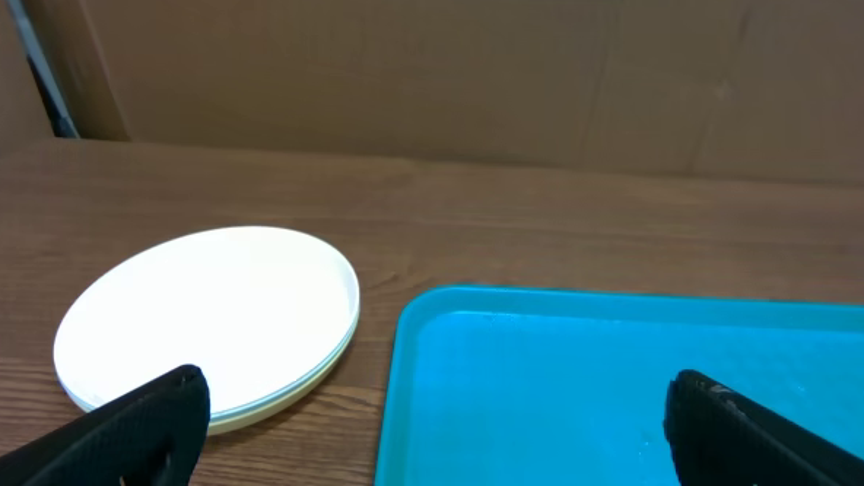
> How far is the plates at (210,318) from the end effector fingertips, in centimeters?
29.2 centimeters away.
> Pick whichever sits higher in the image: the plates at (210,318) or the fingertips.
In the image, the plates at (210,318) appears higher than the fingertips.
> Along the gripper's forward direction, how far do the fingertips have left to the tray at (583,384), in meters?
Something like 0.160 meters.
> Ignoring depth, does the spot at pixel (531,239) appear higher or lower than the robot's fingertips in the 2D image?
In the 2D image, the spot at pixel (531,239) appears higher than the robot's fingertips.
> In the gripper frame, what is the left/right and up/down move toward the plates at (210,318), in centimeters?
Move 16.2 centimeters left and 13.6 centimeters down.
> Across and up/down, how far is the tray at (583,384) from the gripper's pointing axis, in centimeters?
It's 9.4 centimeters right and 15.6 centimeters down.
